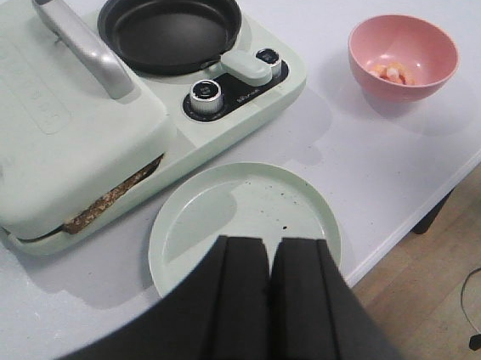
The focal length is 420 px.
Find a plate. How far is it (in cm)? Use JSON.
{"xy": [244, 199], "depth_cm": 44.7}
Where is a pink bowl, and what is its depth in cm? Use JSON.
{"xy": [384, 39], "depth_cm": 56.4}
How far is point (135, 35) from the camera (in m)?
0.512
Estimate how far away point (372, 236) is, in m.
0.436
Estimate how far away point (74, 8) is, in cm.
61.9
